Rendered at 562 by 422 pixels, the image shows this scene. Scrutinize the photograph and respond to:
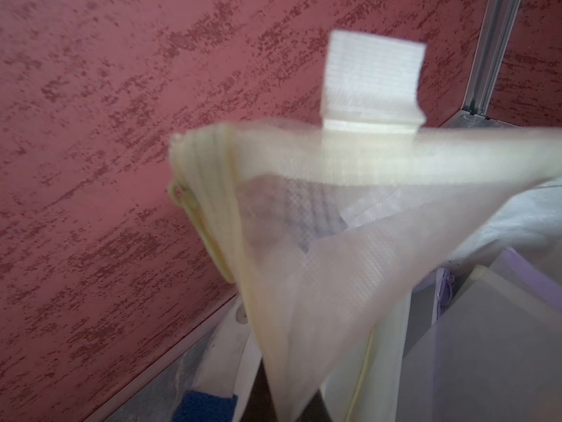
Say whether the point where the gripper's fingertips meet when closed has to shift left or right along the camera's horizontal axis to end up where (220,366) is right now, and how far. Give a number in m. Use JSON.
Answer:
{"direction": "left", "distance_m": 0.039}

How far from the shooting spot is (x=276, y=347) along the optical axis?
0.085 metres

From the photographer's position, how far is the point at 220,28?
0.678 ft

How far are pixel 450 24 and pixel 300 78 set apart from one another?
0.285 m

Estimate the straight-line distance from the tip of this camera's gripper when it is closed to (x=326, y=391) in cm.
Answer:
13.2

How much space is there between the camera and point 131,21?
17.6 centimetres

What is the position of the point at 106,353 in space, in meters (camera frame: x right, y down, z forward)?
(-0.250, 0.192, 0.343)

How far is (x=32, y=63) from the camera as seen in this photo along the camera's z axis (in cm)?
16.3

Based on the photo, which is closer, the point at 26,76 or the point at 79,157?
the point at 26,76

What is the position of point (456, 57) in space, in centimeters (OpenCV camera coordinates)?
(30.6, -25.1, 40.7)

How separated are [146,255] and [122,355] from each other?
186mm

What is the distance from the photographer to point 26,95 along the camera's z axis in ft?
0.554

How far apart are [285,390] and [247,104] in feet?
0.808

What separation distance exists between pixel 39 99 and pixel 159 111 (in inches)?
3.10

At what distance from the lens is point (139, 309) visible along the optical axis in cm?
33.1

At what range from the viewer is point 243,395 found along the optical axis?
15.3cm

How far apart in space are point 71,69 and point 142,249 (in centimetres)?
17.7

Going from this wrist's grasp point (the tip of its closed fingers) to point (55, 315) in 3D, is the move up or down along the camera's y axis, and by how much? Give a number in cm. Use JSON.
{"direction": "down", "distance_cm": 6.1}

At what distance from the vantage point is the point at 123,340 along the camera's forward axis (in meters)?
0.346

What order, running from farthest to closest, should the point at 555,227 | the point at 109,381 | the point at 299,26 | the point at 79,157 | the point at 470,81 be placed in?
the point at 470,81 → the point at 109,381 → the point at 299,26 → the point at 79,157 → the point at 555,227

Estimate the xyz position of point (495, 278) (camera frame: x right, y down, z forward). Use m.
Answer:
(0.157, 0.046, 0.171)

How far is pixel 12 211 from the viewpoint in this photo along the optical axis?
0.200 m

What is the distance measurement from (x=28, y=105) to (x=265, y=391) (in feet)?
0.782

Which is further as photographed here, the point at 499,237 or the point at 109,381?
the point at 109,381

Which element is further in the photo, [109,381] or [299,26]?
[109,381]

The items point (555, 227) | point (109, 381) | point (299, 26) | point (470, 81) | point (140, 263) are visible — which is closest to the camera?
point (555, 227)

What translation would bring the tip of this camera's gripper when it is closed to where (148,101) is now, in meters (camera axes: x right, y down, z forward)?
(-0.117, -0.139, 0.112)
